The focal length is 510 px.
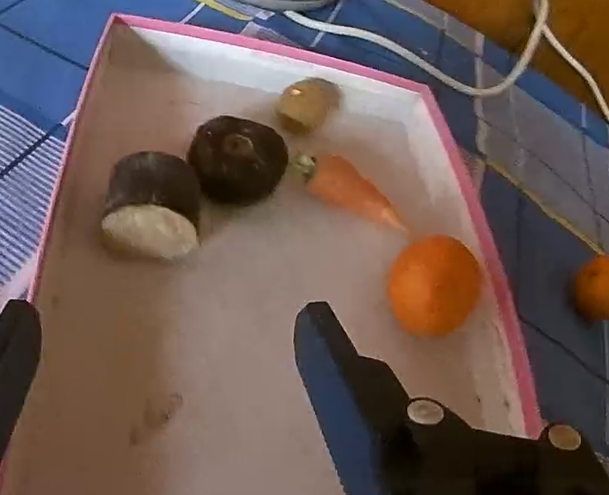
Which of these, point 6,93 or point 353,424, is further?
point 6,93

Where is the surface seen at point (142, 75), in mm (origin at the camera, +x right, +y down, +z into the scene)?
(-82, -89, 244)

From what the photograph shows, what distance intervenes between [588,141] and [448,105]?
0.653ft

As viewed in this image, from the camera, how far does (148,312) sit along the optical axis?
0.582 ft

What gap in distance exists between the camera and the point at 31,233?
17.7cm

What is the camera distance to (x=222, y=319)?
18.8 centimetres

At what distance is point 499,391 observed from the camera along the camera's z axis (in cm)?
20.6

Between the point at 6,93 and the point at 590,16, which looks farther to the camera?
the point at 590,16

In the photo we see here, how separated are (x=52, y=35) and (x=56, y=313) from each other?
0.582ft

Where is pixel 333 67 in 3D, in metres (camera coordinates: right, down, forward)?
(0.019, -0.098, 0.270)

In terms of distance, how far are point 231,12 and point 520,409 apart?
0.29 metres

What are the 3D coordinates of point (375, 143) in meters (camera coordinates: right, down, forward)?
(0.041, -0.057, 0.284)

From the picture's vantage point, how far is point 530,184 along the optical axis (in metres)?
0.34

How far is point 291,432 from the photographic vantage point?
0.17m

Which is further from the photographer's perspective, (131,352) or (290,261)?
(290,261)

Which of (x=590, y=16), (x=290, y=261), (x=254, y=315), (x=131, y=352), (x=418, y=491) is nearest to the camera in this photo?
(x=418, y=491)

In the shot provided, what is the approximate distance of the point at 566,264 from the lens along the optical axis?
1.030 feet

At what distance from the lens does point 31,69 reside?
0.23 metres

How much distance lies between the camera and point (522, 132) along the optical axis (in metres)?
0.38

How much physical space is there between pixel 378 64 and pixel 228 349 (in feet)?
0.79

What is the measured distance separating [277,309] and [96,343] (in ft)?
0.23

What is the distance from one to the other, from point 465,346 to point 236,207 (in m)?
0.12

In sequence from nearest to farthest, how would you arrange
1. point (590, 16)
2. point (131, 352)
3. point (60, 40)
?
point (131, 352), point (60, 40), point (590, 16)
